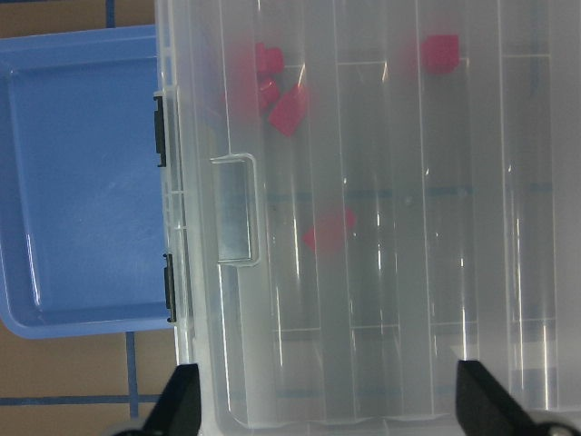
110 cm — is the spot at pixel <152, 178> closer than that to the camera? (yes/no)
yes
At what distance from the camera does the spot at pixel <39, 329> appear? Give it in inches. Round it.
18
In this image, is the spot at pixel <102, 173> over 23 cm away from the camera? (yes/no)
yes
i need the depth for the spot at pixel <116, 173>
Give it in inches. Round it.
19
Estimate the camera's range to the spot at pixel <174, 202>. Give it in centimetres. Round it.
28
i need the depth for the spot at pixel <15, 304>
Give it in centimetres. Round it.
46
